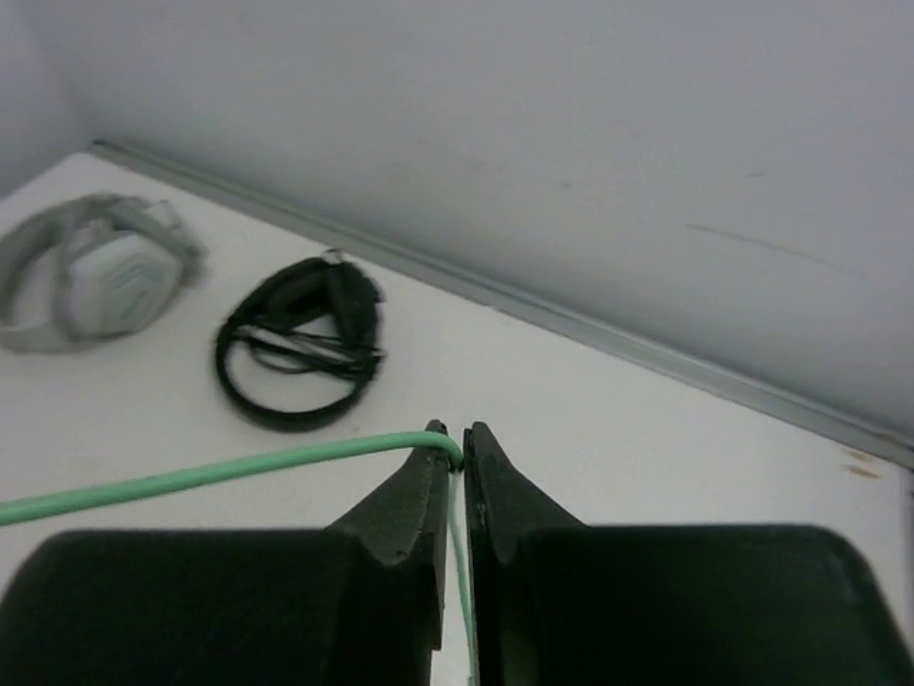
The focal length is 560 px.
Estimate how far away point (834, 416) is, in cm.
61.8
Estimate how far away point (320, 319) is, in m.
0.628
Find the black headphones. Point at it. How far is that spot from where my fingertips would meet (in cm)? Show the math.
Where the fingertips would meet: at (456, 435), depth ≈ 14.9 cm
Black headphones: at (319, 286), depth ≈ 58.3 cm
Forward = object depth − fingertip depth = 58.3 − 14.9 = 43.4 cm
Right of the fingertips ≈ -14.8 cm
Down from the fingertips ≈ -8.6 cm
Distance = √(forward² + right² + down²) = √(43.4² + (-14.8)² + (-8.6)²) = 46.7 cm
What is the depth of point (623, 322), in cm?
68.4
